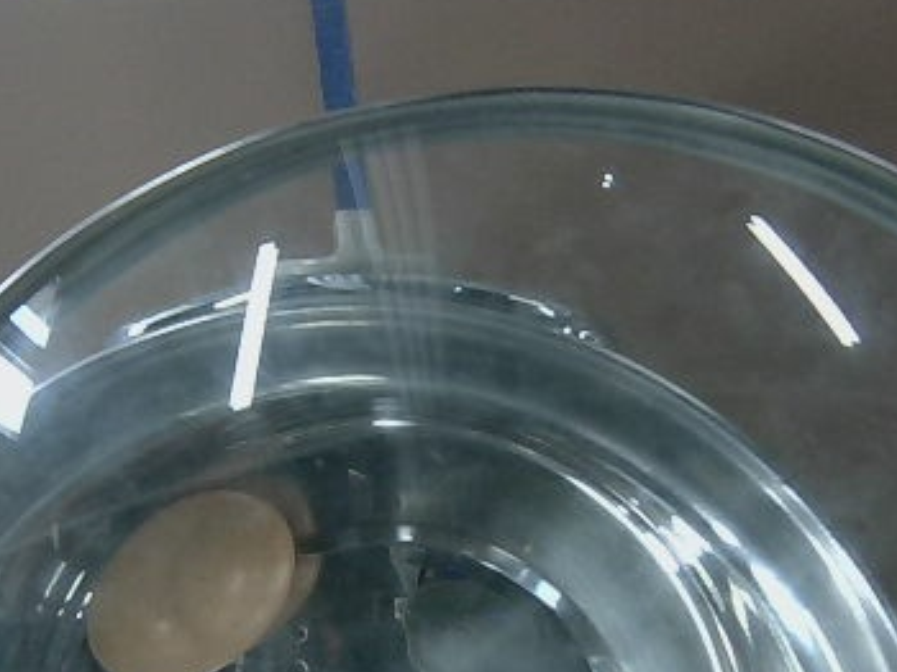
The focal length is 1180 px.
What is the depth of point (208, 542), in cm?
26.0
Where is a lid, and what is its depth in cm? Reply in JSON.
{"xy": [639, 416], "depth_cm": 24.2}
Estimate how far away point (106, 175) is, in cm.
36.2
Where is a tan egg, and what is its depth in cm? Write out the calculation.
Pixel: (193, 586)
Edge pixels: (104, 669), (278, 513)
Span in the image = √((278 - 104)² + (669 - 513)²) = 234 px
Physical span ≈ 5.1 cm
Depth = focal length × physical span / span in the image = 1180 × 5.1 / 234 = 25.7 cm
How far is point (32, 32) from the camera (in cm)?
36.0
